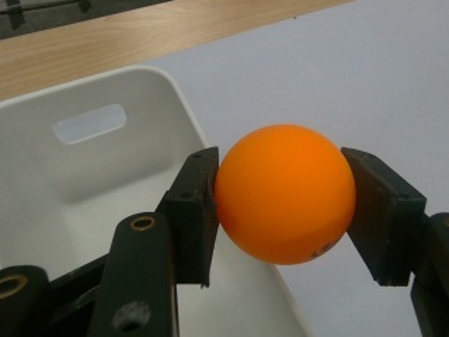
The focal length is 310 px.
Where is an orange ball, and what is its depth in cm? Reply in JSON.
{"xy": [284, 181], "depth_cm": 8.2}
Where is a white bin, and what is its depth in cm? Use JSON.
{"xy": [80, 148], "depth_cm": 19.0}
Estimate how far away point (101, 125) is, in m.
0.262
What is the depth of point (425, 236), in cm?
7.3
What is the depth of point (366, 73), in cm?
32.2
